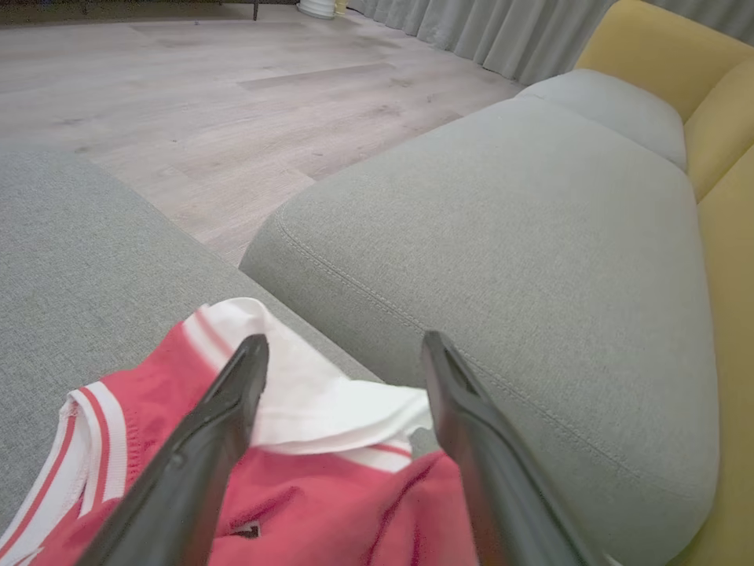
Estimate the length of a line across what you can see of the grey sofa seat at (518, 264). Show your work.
Physical size ≈ 51.5 cm
Edge pixels: (377, 156), (717, 417)
Size in the image = √((717 - 377)² + (417 - 156)²) = 429 px
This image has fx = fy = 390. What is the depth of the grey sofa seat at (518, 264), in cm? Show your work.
Distance = focal length · physical size / size in the image = 390 · 51.5 / 429 = 46.8 cm
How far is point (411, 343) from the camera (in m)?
0.389
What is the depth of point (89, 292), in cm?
26.8
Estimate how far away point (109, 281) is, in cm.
28.2
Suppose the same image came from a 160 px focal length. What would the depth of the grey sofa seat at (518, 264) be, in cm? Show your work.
Distance = focal length · physical size / size in the image = 160 · 51.5 / 429 = 19.2 cm
